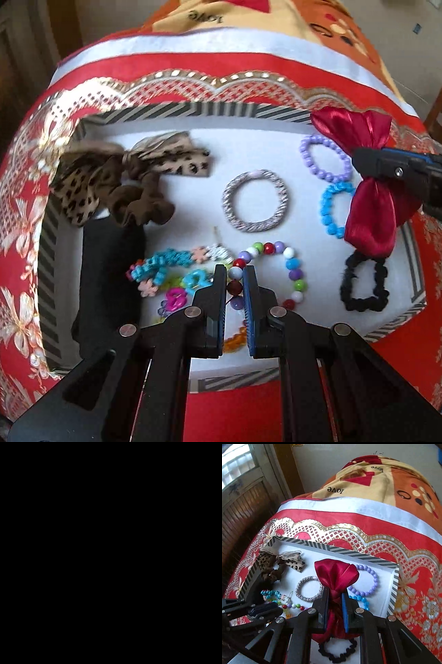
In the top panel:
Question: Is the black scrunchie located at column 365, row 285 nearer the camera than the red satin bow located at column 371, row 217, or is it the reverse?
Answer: the red satin bow

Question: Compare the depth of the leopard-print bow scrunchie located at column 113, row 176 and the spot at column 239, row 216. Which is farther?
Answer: the spot at column 239, row 216

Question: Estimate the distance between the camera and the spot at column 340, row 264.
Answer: 164 mm

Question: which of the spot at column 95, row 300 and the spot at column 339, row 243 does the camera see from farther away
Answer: the spot at column 339, row 243

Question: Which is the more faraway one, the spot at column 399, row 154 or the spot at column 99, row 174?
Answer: the spot at column 99, row 174

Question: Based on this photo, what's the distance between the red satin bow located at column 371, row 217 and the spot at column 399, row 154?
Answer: 43 mm

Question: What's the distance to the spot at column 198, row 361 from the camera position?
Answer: 126 mm

